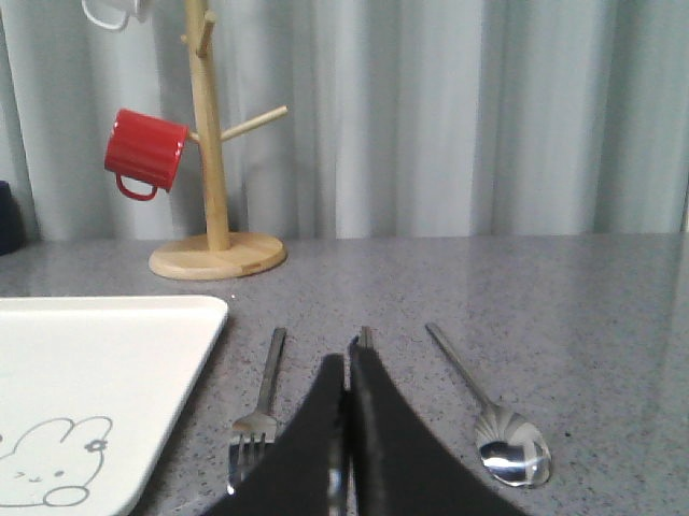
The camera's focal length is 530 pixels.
Judging by the camera image, is 'the gripper is not to the right of the fork near (x=258, y=414)' false or true?
false
If you sort the spoon near (x=496, y=420) and the fork near (x=258, y=414) by x ascending, which is at index 0, the fork near (x=258, y=414) or the spoon near (x=496, y=420)?
the fork
With pixel columns counted from the left edge, is the centre column minus the spoon near (x=496, y=420)'s column positive or negative?
negative
